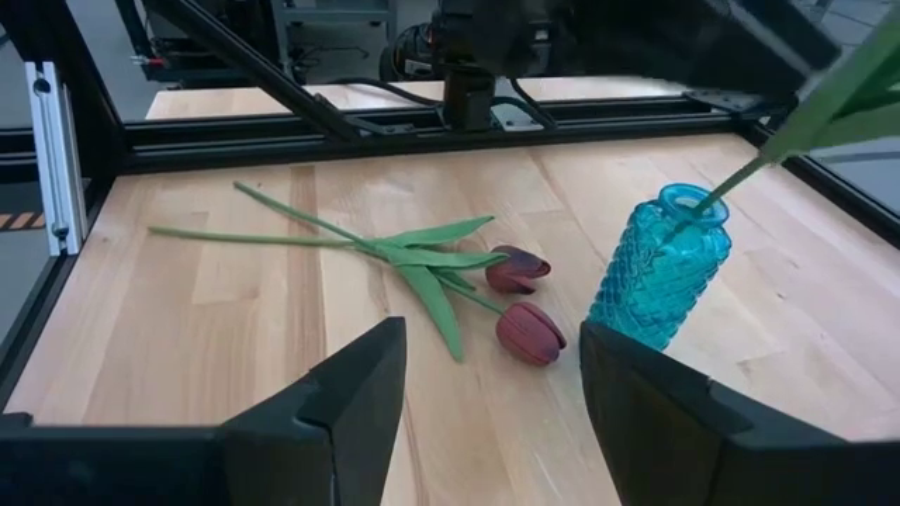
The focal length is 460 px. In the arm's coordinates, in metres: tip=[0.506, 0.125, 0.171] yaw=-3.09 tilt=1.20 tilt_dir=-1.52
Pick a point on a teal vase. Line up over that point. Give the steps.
Teal vase: at (661, 274)
Spot straight below the gripper: below the picture
Gap right in the picture ≈ 0.105 m
Gap up in the picture ≈ 0.109 m
Picture right, in the arm's axes = (cos(yaw), sin(yaw)) = (cos(-3.09), sin(-3.09)) = (-0.999, -0.052)
Picture up, in the arm's axes = (-sin(yaw), cos(yaw)) = (0.052, -0.999)
Move = gap right * picture right + gap up * picture up = 0.105 * (-0.999, -0.052) + 0.109 * (0.052, -0.999) = (-0.099, -0.114) m
Target = tip + move = (0.506, 0.125) + (-0.099, -0.114) = (0.407, 0.011) m
Length of the move = sqrt((-0.099)^2 + (-0.114)^2) = 0.151 m
Lined up before the move (within 0.02 m)? 0.151 >= 0.02, so no
